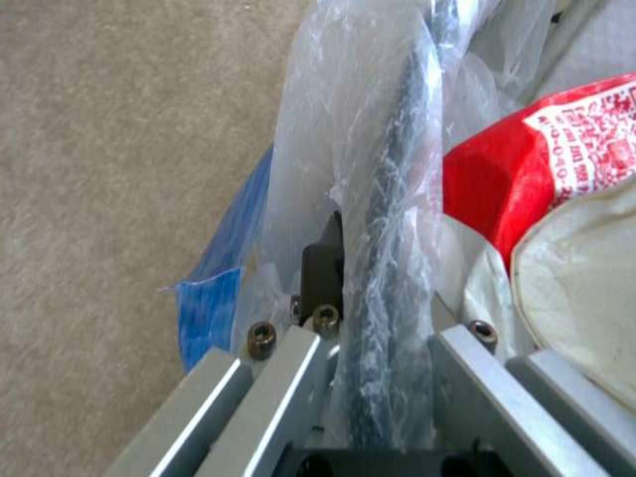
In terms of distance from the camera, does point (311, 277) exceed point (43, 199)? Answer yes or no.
No

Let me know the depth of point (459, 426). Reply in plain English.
3.2 inches.

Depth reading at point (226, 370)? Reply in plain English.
Approximately 3.2 inches.

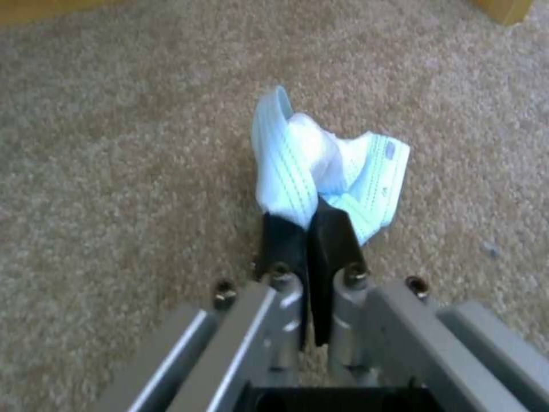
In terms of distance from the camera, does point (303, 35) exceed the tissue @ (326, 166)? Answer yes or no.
Yes

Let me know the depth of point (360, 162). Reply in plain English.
5.5 inches.

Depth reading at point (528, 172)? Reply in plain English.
Approximately 6.2 inches.

